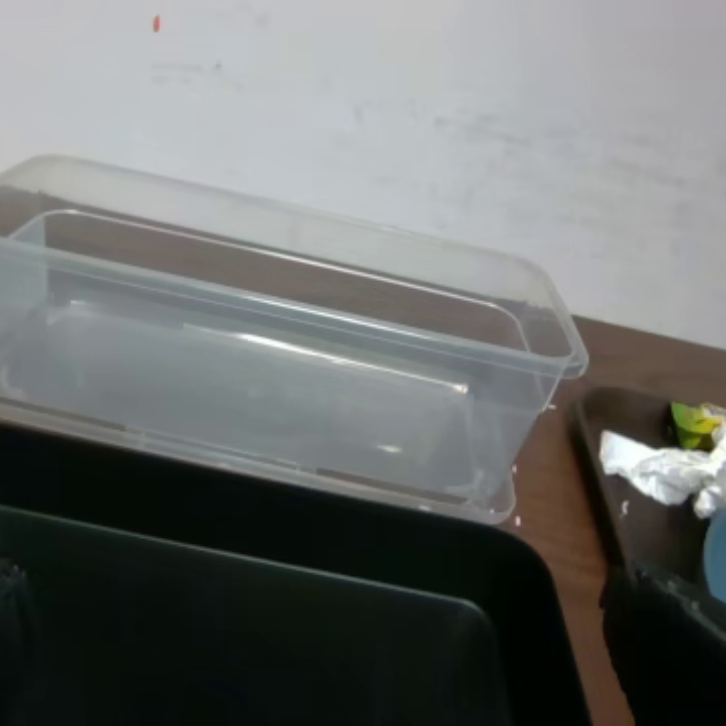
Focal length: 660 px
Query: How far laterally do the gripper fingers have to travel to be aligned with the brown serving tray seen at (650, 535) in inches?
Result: right by 7.4 inches
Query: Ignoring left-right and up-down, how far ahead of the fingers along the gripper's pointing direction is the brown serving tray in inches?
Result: 8.6 inches
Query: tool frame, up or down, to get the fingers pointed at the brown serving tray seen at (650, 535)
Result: down
